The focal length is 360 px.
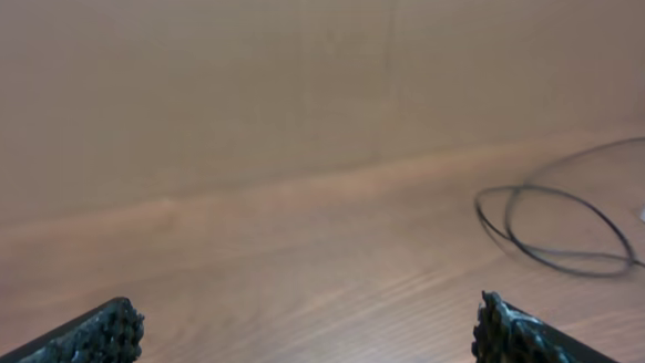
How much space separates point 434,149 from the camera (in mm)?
713

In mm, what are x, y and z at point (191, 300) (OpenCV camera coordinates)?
(-163, 148, 439)

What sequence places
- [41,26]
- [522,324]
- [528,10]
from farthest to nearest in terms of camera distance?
[528,10]
[41,26]
[522,324]

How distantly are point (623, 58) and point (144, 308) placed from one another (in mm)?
950

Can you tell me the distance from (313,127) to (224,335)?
350mm

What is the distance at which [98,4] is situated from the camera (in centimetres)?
42.4

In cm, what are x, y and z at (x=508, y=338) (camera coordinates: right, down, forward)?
(4.3, 3.6, 8.2)

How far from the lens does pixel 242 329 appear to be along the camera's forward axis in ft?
1.34

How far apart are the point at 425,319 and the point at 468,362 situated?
0.06 metres

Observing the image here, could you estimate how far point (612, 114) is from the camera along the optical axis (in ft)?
2.67

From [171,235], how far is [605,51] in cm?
85.0

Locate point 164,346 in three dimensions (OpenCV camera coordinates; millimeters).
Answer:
(-176, 185, 391)

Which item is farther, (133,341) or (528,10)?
(528,10)

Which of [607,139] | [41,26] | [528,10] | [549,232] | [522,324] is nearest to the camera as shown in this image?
[522,324]

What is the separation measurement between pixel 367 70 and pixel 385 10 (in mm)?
89

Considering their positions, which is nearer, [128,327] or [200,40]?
[128,327]

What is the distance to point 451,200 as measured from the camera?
1.955 feet

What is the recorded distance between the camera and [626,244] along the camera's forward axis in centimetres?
52.7

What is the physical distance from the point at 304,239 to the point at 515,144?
0.49 meters

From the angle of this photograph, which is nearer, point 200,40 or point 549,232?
point 200,40

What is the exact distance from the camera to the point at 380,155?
68.4cm

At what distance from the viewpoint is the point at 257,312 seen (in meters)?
0.43

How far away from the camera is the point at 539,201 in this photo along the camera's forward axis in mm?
597
